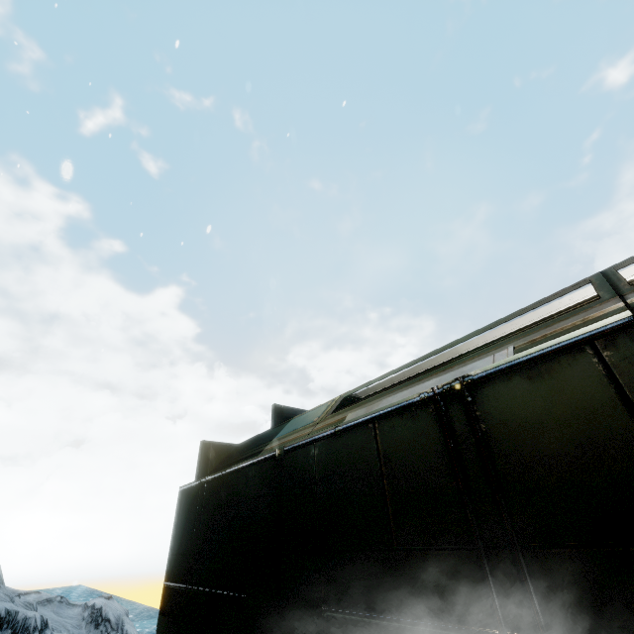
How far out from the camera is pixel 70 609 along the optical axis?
30.4 ft

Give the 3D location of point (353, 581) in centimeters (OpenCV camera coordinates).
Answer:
(30, 220, 263)

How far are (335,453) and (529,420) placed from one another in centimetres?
185

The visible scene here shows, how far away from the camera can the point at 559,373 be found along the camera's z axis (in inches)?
77.6

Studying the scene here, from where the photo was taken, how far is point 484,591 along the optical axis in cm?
192

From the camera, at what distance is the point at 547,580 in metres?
1.72

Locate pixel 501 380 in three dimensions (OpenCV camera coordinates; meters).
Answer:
(1.29, 0.45, 2.22)

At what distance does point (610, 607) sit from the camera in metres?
1.51

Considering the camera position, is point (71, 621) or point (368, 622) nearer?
point (368, 622)

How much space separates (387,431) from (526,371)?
1237mm

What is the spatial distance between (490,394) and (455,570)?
1.17m

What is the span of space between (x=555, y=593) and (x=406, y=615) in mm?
1042

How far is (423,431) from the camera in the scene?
256 centimetres

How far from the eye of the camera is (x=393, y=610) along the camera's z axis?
2299 millimetres

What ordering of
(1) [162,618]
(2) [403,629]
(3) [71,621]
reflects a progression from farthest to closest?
(3) [71,621]
(1) [162,618]
(2) [403,629]

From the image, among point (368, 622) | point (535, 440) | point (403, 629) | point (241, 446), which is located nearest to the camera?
point (535, 440)

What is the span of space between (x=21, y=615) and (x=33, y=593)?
3.63 m

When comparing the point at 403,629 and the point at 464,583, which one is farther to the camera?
the point at 403,629

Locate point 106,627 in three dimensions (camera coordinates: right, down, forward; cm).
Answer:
(-554, 817, 834)

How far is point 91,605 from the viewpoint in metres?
9.27

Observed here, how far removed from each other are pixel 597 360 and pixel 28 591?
1437 centimetres

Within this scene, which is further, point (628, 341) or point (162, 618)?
point (162, 618)

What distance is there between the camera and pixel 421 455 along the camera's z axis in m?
2.51
